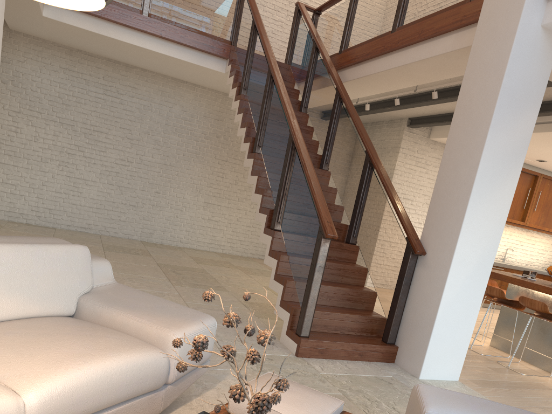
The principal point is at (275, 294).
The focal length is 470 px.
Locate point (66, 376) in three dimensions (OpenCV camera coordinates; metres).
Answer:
(-0.80, 0.31, 1.79)

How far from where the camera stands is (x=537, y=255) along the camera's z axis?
1019 centimetres

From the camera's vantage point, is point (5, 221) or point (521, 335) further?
point (5, 221)

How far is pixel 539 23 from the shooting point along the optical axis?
3.50 meters

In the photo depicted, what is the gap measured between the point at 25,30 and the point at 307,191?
571cm

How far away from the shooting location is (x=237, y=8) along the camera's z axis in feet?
22.1

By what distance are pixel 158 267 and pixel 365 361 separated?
3462 millimetres

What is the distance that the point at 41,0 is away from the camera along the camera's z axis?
0.91 metres

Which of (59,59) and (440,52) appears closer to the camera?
(440,52)

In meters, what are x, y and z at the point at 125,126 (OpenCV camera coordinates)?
(-2.55, -2.84, 7.94)

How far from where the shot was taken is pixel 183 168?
847 centimetres

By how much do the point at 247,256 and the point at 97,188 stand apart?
3.02 meters

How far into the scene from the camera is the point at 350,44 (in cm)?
615

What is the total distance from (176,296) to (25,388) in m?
3.38

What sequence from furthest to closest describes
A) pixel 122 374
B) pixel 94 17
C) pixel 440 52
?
pixel 94 17 → pixel 440 52 → pixel 122 374

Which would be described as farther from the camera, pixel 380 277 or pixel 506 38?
pixel 380 277

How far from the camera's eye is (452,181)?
3875 millimetres

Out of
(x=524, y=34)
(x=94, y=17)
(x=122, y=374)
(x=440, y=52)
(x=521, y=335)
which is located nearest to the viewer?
(x=122, y=374)

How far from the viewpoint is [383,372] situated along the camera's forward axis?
395cm

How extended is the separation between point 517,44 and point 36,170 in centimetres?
704

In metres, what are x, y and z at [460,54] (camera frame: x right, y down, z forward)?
(1.72, -2.24, 4.38)

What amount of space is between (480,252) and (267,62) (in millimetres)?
3367

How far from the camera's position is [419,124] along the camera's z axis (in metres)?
7.89
